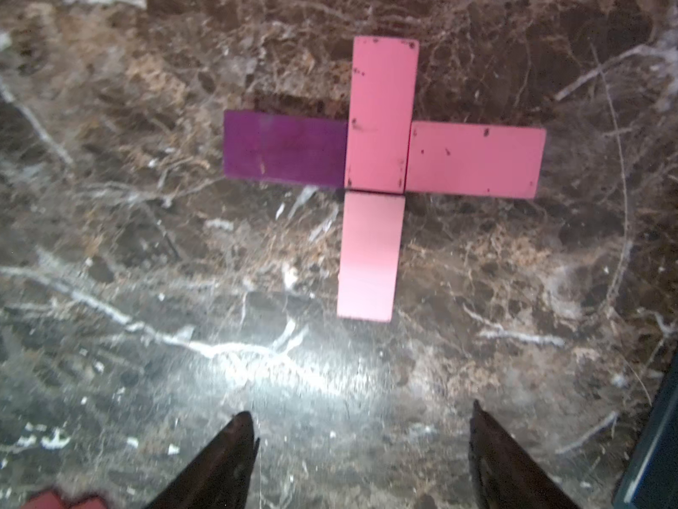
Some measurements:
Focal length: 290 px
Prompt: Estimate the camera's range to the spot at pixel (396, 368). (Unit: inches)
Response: roughly 6.7 inches

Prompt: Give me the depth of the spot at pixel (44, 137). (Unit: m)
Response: roughly 0.170 metres

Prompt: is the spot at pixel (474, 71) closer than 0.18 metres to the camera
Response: yes

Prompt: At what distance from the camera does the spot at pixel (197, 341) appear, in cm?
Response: roughly 18.3 centimetres

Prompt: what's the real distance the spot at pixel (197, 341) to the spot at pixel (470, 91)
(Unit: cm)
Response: roughly 20.2 centimetres

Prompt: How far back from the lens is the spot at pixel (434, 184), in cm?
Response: roughly 13.5 centimetres

